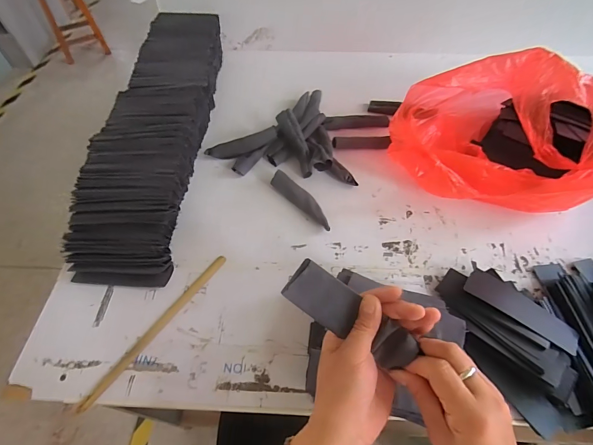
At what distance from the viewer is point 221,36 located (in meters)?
0.90

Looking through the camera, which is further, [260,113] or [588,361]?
[260,113]

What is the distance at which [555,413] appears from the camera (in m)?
0.42

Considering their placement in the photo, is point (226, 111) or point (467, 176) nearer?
point (467, 176)

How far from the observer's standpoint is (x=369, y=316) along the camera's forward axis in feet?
1.01

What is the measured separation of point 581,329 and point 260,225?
49.2 centimetres

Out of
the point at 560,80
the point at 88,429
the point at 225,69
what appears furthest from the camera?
the point at 88,429

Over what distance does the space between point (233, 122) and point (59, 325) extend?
509mm

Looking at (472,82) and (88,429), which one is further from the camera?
(88,429)

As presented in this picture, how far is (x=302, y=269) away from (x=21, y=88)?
2.65 m

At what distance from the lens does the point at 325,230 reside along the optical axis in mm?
581

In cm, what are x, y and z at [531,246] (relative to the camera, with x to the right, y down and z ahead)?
(39.6, 4.0, 56.6)

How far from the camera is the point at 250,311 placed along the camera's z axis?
19.79 inches

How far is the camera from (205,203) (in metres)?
0.61

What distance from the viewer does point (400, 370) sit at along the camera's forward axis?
0.30 meters

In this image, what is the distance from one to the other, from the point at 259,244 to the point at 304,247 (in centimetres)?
7.5

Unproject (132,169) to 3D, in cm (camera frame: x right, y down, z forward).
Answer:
(-26.2, -8.4, 53.4)

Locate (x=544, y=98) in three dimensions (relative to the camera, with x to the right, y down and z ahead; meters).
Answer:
(0.385, -0.192, 0.521)

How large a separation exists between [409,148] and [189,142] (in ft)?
1.27

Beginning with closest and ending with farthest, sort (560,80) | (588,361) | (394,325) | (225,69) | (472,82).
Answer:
(394,325)
(588,361)
(560,80)
(472,82)
(225,69)

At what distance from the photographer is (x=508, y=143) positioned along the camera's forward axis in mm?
647

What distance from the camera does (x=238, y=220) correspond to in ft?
1.93

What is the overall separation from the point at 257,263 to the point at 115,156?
0.29m
